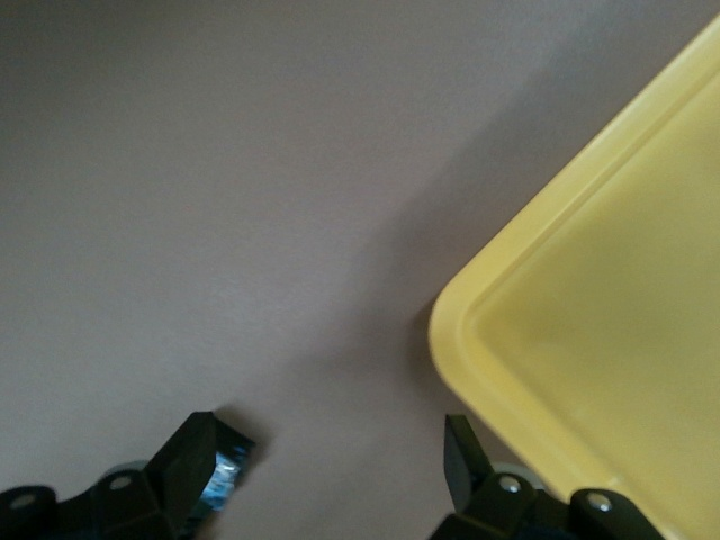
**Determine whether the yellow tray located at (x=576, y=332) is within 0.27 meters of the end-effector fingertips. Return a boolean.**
true

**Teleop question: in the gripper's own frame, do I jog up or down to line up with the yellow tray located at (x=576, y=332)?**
up

